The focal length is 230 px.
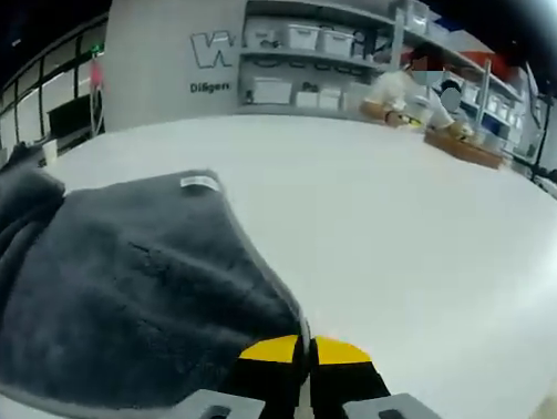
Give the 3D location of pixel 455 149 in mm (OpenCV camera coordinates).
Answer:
(678, -254, 701)

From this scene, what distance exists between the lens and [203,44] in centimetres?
207.3

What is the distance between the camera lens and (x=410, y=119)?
3.475ft

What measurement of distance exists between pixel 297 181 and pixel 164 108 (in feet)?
8.813

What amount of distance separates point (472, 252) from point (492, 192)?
37.8 centimetres

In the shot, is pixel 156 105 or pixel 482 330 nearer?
pixel 482 330

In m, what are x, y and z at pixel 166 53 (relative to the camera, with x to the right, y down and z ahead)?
(-1.297, -1.790, 2.014)

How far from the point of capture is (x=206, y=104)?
243.5 cm

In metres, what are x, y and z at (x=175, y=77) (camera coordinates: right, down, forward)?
(-1.192, -1.526, 2.188)

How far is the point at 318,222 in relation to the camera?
0.792 ft

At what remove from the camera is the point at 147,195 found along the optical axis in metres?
0.274

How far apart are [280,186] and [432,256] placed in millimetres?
208

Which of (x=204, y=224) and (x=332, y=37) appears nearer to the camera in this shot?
(x=204, y=224)

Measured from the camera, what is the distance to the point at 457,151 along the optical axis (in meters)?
0.690

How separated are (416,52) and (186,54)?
230.1 centimetres

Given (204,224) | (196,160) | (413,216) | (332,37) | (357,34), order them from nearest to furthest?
(204,224)
(413,216)
(196,160)
(332,37)
(357,34)

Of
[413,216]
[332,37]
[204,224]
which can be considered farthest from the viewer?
[332,37]

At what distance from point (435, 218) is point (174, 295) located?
0.308 meters

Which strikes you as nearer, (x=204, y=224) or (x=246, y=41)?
(x=204, y=224)

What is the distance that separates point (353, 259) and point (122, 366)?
0.626 feet

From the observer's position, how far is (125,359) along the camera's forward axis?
0.303 ft

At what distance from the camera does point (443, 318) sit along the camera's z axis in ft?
0.424

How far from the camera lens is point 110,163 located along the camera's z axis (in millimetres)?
434
